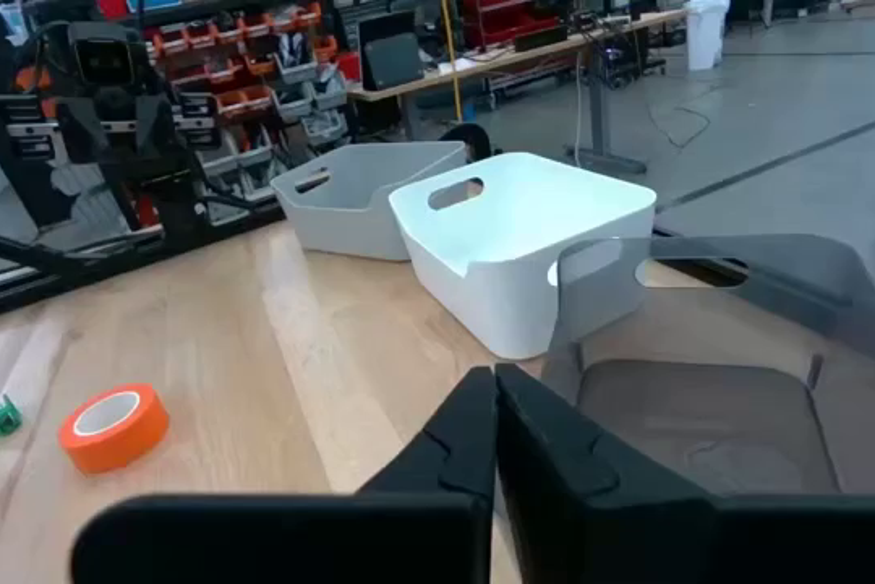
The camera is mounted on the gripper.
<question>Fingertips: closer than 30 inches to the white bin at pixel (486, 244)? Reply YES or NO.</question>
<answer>YES.</answer>
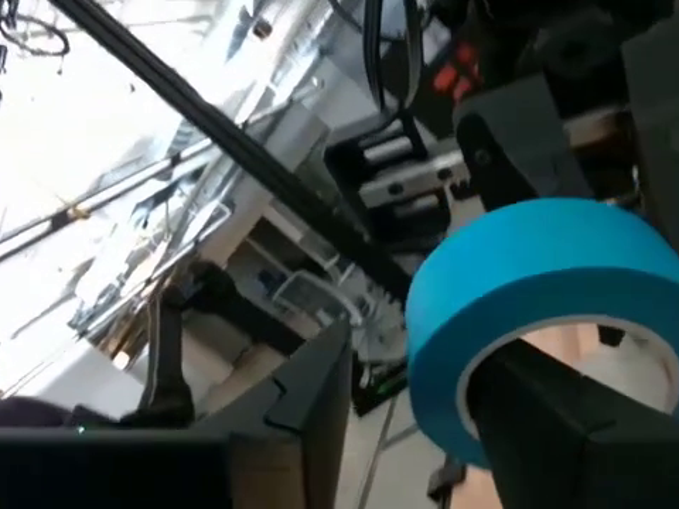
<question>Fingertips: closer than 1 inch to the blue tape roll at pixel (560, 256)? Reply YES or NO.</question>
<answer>NO.</answer>
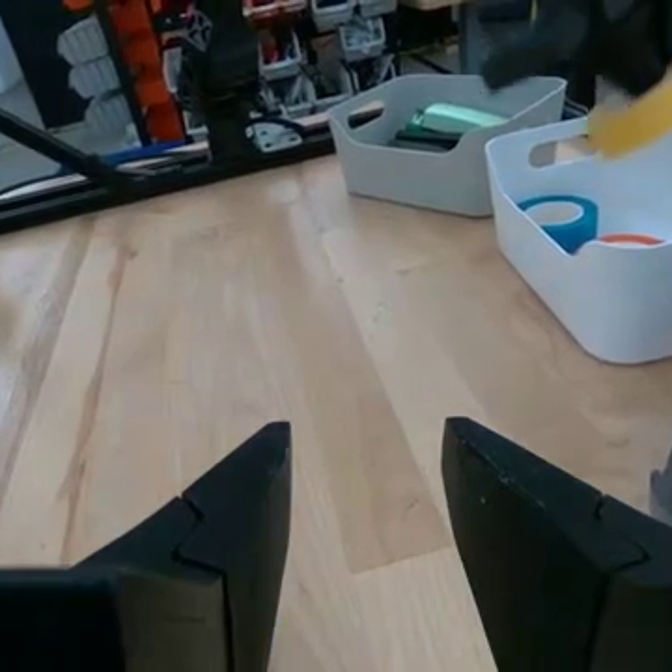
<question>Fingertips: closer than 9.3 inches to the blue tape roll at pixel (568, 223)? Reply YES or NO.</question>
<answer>NO.</answer>
